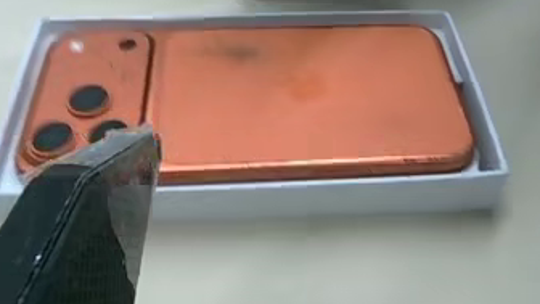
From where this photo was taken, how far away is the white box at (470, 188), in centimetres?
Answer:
It's about 21.3 centimetres away.
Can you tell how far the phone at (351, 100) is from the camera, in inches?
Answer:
Its depth is about 9.2 inches.
